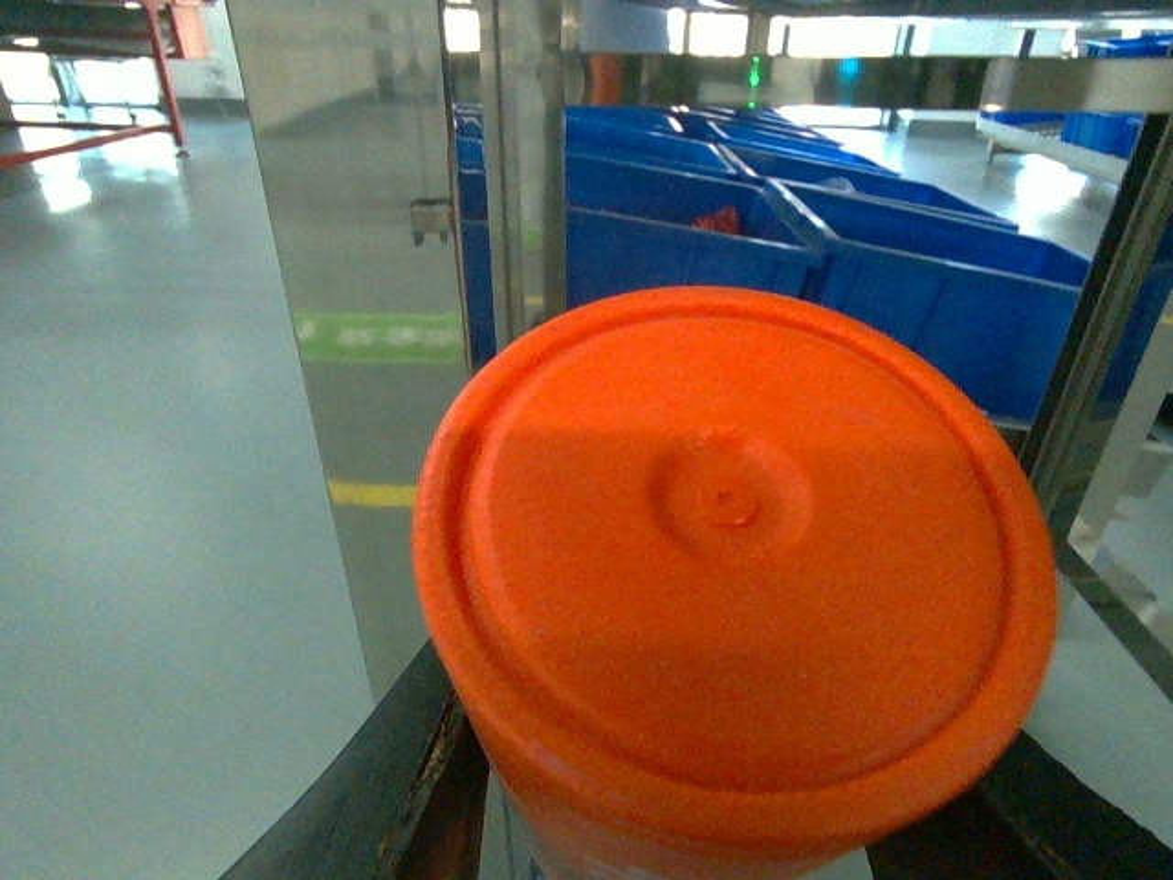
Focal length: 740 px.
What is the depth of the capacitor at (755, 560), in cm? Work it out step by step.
True span ≈ 5.2 cm
Edge pixels: (461, 699), (1005, 444)
Span in the image = √((1005 - 461)² + (699 - 444)²) = 601 px
Distance from the camera = focal length × true span / span in the image = 740 × 5.2 / 601 = 6.4 cm
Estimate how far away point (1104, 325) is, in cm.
74.5
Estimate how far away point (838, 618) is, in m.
0.061
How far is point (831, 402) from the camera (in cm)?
6.4
